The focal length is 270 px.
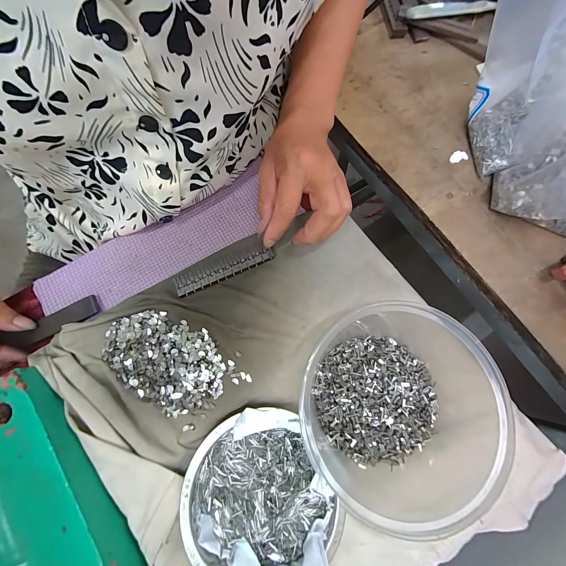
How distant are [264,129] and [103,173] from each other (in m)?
0.162

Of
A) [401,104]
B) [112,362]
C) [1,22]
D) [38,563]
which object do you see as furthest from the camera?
[401,104]

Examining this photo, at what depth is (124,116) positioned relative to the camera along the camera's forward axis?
176mm

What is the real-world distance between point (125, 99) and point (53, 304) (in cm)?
20.4

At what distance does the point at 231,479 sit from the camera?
21.9cm

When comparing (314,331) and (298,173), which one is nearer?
(298,173)

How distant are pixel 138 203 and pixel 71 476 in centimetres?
21.0

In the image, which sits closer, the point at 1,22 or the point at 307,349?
the point at 1,22

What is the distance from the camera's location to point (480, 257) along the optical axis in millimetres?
255

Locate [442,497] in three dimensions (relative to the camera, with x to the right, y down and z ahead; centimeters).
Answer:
(10.7, 14.4, 18.0)

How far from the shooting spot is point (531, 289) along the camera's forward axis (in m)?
0.251

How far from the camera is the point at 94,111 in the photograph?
6.59 inches

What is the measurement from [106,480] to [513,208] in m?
0.409

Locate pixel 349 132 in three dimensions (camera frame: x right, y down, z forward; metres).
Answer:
(0.073, -0.163, 0.291)

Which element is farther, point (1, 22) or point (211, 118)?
point (211, 118)

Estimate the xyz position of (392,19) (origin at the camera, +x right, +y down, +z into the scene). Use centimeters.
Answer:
(13.1, -31.5, 32.2)

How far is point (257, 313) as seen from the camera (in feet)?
0.841

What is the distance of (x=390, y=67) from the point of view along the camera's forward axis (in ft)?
1.029

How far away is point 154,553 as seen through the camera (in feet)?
0.622

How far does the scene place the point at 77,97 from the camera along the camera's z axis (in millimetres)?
157

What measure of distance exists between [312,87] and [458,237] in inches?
7.81

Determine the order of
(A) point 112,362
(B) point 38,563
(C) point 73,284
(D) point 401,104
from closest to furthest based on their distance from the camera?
(B) point 38,563
(A) point 112,362
(C) point 73,284
(D) point 401,104

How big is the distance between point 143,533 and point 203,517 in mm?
41
